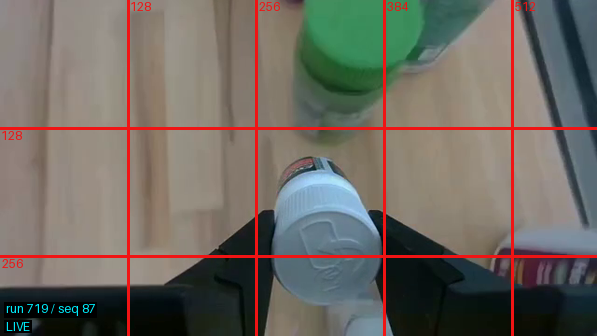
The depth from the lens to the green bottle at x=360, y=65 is 10.6 centimetres.
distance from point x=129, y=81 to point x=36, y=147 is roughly 8.7 centimetres
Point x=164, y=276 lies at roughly 22.4 centimetres from the camera.
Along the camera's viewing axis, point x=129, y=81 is 24.8 centimetres out.
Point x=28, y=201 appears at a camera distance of 22.8 centimetres.
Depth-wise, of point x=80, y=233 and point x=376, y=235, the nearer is point x=376, y=235.
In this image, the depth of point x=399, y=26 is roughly 10.8 centimetres.
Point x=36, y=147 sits 23.6 centimetres from the camera.
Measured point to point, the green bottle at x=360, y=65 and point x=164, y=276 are 20.5 centimetres apart.
